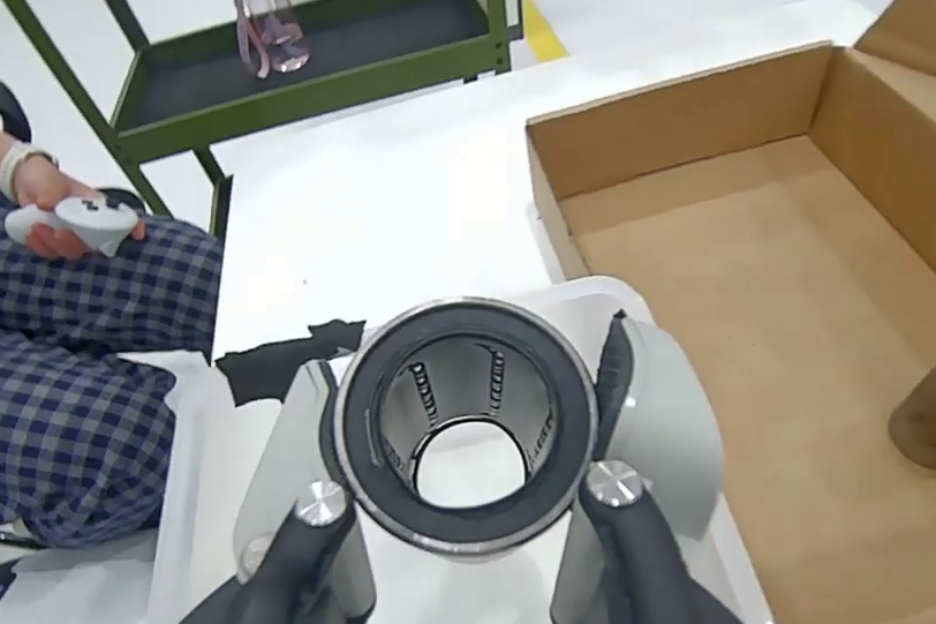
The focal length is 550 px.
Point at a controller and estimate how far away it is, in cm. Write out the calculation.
Position in the image: (98, 222)
Endpoints: (9, 213), (130, 231)
Apparent size = sqrt((130 - 9)**2 + (231 - 213)**2) = 122 px
True size ~ 12.1 cm
Depth = focal length * true size / apparent size = 550 * 12.1 / 122 = 54.5 cm
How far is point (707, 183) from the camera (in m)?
0.378
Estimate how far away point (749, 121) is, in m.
0.373
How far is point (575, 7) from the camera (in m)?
1.887
